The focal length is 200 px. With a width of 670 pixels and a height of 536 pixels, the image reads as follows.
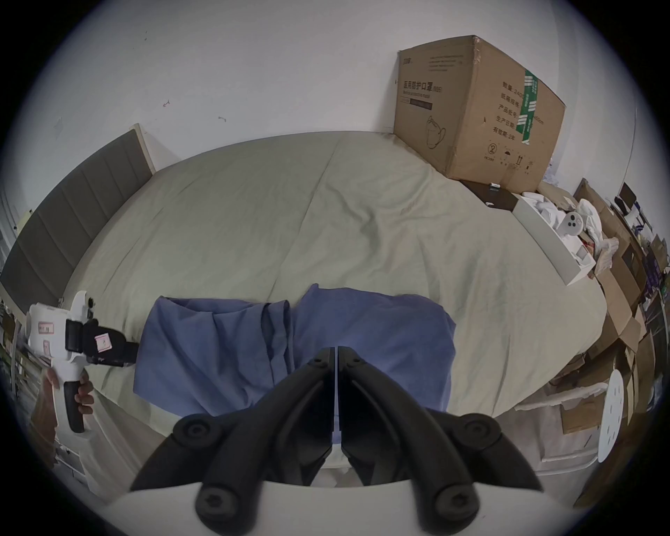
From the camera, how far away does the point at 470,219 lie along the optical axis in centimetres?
38.2

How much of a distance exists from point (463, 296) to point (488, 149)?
0.554 m

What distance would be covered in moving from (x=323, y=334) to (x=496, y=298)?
11.02 inches

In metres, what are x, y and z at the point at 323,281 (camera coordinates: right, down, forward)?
(-0.016, 0.019, 0.277)

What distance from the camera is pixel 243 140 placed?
2.855 ft

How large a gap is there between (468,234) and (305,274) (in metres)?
0.334

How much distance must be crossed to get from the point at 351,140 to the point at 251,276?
76.4cm

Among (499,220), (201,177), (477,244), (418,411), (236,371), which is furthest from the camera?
(201,177)

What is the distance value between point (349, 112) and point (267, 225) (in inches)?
35.22

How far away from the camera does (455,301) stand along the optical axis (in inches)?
9.86

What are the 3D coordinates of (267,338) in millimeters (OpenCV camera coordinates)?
(-72, 75, 196)

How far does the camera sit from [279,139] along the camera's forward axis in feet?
2.631

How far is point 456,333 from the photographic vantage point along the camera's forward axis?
220 millimetres

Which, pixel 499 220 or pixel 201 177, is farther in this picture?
pixel 201 177

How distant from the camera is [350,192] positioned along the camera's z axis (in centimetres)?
43.4

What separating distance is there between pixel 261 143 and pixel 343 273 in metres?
0.849

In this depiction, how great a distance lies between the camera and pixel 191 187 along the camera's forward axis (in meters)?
0.518

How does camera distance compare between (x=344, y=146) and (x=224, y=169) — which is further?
(x=344, y=146)

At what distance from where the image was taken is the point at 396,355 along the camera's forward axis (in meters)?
0.165

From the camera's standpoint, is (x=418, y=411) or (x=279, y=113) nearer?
(x=418, y=411)

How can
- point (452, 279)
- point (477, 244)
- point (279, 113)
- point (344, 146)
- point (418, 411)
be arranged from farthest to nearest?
point (279, 113) > point (344, 146) > point (477, 244) > point (452, 279) > point (418, 411)

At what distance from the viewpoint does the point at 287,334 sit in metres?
0.195

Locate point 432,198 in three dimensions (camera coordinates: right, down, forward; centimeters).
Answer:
(24.0, -17.1, 42.8)
